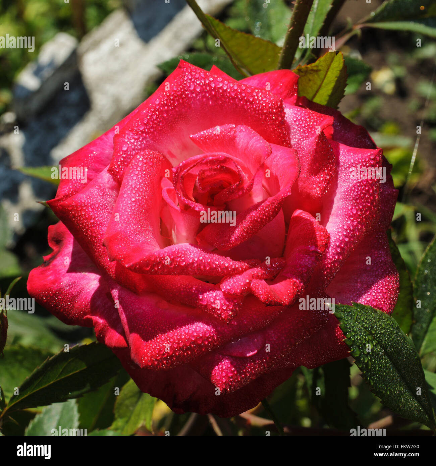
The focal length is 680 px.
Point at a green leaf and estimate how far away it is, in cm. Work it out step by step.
Location: (404, 290)
Edge pixels: (389, 229), (408, 332)
Apparent size = √((408 − 389)² + (332 − 229)²) = 105 px
Actual size ≈ 3.6 cm
Distance = focal length × actual size ÷ apparent size = 680 × 3.6 ÷ 105 = 23.3 cm
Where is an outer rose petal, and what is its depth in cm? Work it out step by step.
Location: (199, 388)
Edge pixels: (130, 376), (267, 394)
Apparent size = √((267 − 130)² + (394 − 376)²) = 138 px
Actual size ≈ 3.9 cm
Distance = focal length × actual size ÷ apparent size = 680 × 3.9 ÷ 138 = 19.2 cm
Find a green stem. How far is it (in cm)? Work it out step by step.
Location: (273, 416)
Edge pixels: (263, 399), (283, 434)
Apparent size = √((283 − 263)² + (434 − 399)²) = 40 px
Actual size ≈ 1.2 cm
Distance = focal length × actual size ÷ apparent size = 680 × 1.2 ÷ 40 = 20.4 cm
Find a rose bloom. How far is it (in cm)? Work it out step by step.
Location: (220, 237)
Edge pixels: (69, 324), (377, 148)
Apparent size = √((377 − 69)² + (324 − 148)²) = 355 px
Actual size ≈ 9.8 cm
Distance = focal length × actual size ÷ apparent size = 680 × 9.8 ÷ 355 = 18.8 cm
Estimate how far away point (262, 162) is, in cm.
18.6
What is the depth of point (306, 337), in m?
0.18
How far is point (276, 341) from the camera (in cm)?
18.4
